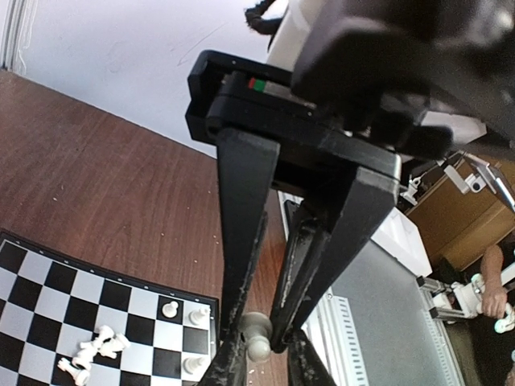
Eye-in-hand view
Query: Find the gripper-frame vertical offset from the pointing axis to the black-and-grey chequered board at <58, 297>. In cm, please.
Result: Shift 8.7cm down.
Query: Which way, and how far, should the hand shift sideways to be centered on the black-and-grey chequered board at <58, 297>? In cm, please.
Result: Close to 21.0cm to the left.
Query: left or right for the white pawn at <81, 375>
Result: The answer is left.
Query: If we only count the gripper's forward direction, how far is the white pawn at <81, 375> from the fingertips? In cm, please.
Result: Approximately 2.1cm.
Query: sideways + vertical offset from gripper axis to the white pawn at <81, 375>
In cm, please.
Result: It's 15.9cm to the left and 11.8cm down in the gripper's frame.
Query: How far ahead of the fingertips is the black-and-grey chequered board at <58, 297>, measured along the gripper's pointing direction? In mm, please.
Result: 82mm or so.
